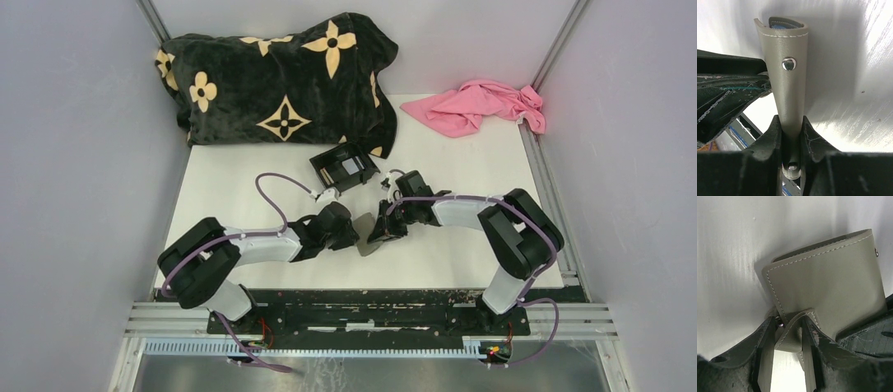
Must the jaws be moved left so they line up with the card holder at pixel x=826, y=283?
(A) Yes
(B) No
B
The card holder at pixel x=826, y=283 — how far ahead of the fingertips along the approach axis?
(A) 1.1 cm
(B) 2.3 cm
A
